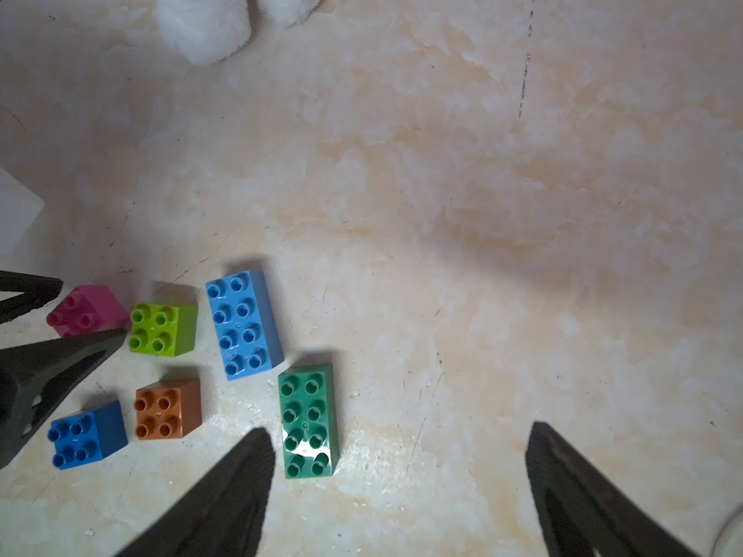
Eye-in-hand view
What's the distance between the gripper's fingertips and the dark blue brick @ (85, 434), in millimetres? Leave out the unit.
Answer:
249
